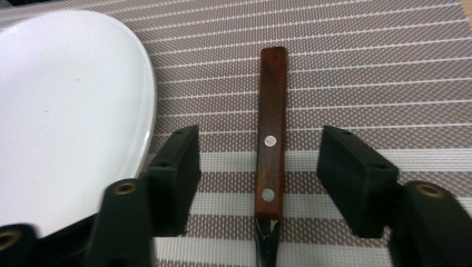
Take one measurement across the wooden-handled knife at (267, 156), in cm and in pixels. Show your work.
Physical span ≈ 1.3 cm
Edges: (257, 156), (284, 157)
Span in the image = sqrt((284 - 257)^2 + (157 - 156)^2) = 27 px
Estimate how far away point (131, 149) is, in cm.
13.1
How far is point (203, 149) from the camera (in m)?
0.137
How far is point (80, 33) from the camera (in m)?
0.183
